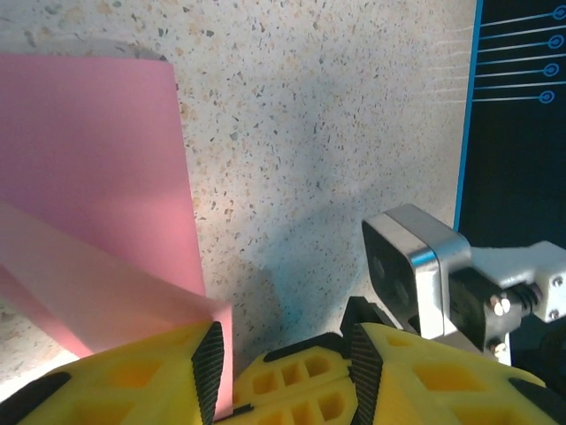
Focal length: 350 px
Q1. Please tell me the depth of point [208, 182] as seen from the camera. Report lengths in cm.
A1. Somewhere near 13.7 centimeters.

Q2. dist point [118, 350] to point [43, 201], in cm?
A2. About 4.3 centimeters, straight-line.

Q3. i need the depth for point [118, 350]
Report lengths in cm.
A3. 7.1 centimeters from the camera.

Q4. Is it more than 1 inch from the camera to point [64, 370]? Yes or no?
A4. yes

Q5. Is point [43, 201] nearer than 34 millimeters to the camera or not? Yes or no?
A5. no

